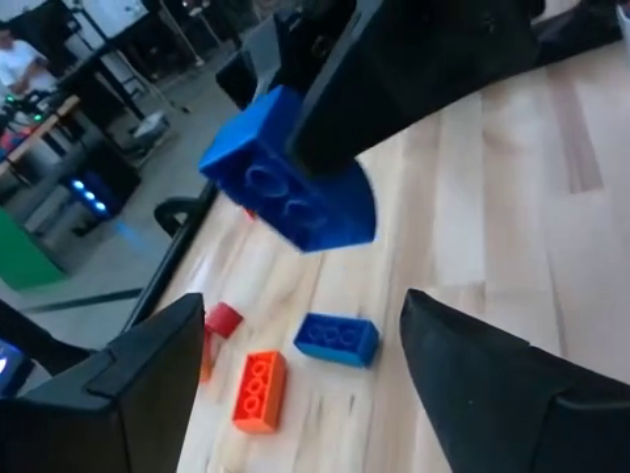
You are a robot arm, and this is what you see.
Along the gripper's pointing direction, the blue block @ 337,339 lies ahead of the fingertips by 20.3 cm.
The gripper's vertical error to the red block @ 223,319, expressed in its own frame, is 17.8 cm down.
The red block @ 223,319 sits 35.3 cm from the gripper's fingertips.
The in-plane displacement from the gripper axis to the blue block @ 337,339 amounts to 5.2 cm right and 13.9 cm down.
